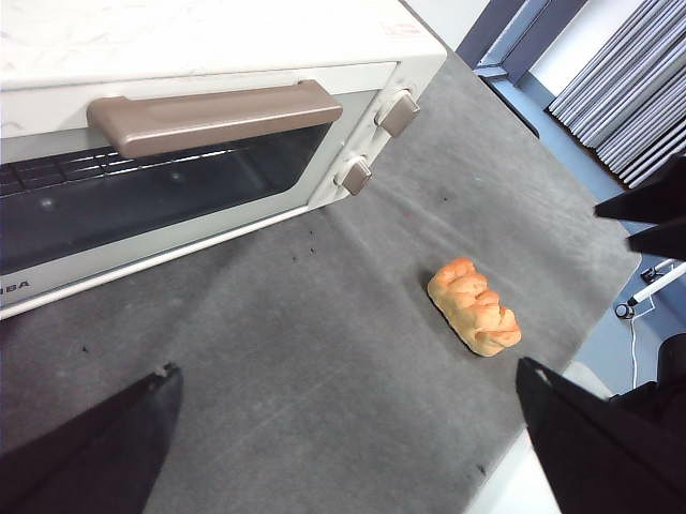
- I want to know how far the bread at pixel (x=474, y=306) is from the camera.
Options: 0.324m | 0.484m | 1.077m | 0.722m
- 0.484m
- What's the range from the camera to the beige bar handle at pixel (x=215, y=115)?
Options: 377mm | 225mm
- 225mm
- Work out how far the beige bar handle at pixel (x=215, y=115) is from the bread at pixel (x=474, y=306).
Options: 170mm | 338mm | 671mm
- 338mm
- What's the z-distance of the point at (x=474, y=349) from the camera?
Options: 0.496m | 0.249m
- 0.496m
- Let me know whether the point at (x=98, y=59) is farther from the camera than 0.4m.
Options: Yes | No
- No
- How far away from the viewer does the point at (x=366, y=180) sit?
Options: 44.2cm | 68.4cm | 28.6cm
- 44.2cm
